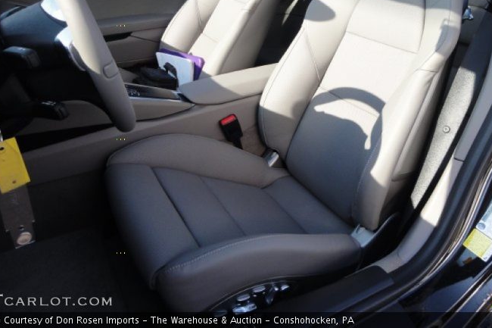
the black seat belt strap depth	1068 millimeters
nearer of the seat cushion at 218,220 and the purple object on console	The seat cushion
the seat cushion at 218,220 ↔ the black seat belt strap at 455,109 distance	490 millimeters
